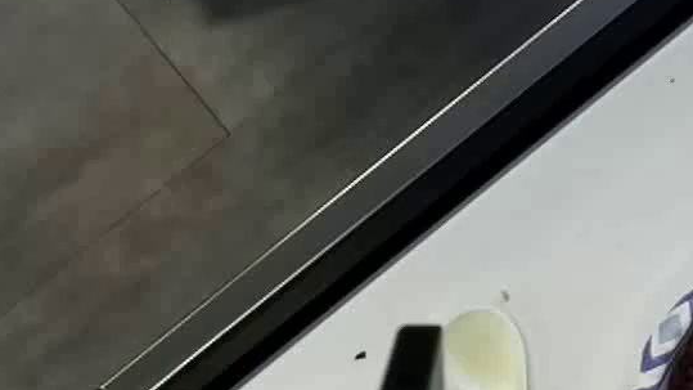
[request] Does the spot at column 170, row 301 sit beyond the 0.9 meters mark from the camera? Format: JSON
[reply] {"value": true}
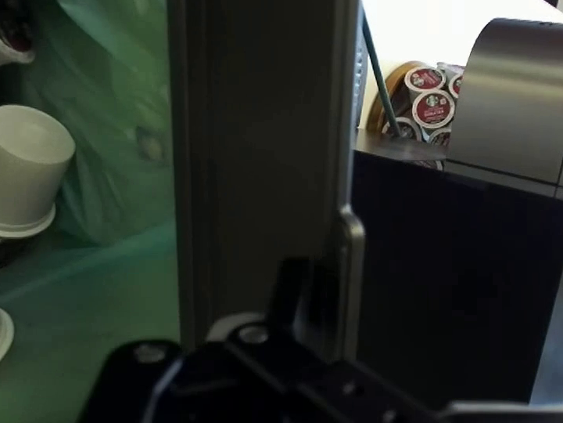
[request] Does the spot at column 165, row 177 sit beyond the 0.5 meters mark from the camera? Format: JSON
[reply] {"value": false}
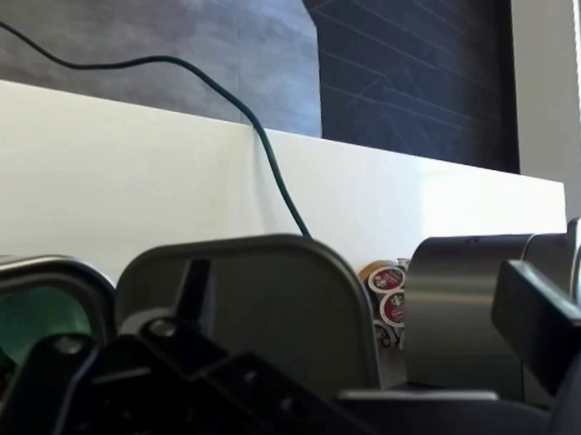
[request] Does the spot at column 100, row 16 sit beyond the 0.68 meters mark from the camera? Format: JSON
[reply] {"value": true}
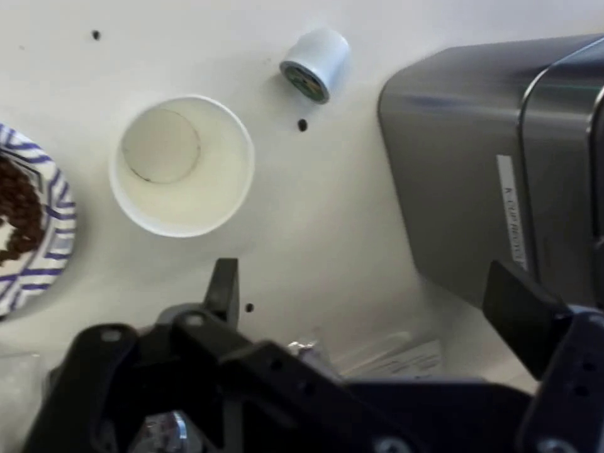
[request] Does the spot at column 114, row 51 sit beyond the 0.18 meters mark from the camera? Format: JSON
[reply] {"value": true}
